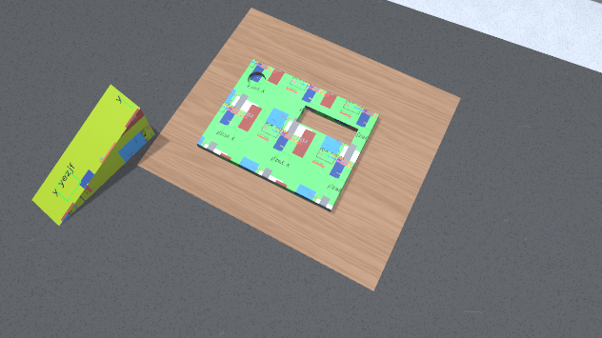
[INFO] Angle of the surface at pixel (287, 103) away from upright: 90 deg
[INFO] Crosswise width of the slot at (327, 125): 0.021 m
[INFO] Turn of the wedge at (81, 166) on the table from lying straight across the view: 51 deg
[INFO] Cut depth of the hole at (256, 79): 0.006 m
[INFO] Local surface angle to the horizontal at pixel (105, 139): 24 deg
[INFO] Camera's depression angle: 68 deg
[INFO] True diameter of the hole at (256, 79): 0.019 m
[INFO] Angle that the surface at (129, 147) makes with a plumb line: 0 deg
